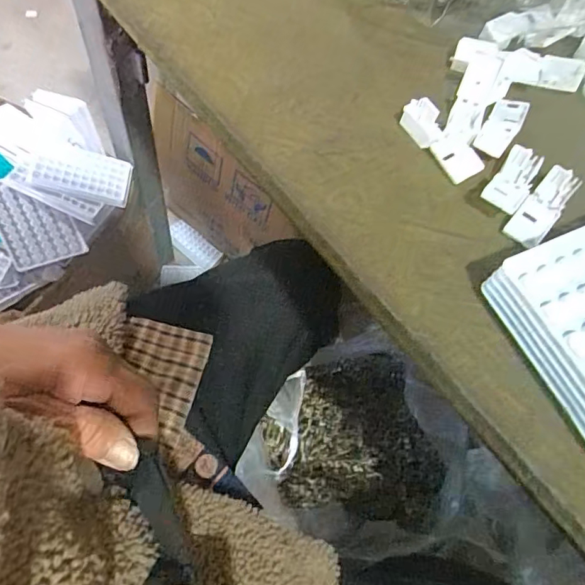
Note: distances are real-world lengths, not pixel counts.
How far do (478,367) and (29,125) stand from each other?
2.484 ft

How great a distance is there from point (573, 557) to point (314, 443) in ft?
1.27

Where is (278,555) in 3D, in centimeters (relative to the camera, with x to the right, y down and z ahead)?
(-0.9, 17.0, 31.8)

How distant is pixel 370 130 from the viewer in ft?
0.97

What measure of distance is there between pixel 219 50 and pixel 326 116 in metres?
0.08

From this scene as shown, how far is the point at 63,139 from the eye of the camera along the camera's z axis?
2.413 ft

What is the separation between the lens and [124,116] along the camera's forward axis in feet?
2.26

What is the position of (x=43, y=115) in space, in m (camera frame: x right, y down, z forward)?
(-0.367, -0.261, 0.727)

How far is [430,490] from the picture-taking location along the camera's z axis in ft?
2.55

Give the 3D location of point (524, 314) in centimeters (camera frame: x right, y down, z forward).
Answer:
(10.6, 1.0, 22.5)

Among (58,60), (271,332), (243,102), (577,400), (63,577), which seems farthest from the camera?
(58,60)

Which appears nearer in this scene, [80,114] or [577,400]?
[577,400]

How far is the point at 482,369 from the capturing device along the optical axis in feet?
0.76

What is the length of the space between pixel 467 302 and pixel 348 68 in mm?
172

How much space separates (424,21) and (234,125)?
17.1 cm

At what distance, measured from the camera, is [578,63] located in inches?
12.75

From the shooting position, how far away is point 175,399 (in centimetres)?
35.2

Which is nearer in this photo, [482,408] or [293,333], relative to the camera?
[482,408]

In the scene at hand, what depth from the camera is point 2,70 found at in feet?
4.20

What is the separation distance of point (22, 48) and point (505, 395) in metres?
1.53

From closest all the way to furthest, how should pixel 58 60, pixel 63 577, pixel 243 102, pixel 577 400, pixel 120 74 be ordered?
pixel 63 577 < pixel 577 400 < pixel 243 102 < pixel 120 74 < pixel 58 60

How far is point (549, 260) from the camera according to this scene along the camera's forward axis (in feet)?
0.78

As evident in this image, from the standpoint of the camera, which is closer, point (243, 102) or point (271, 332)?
point (243, 102)
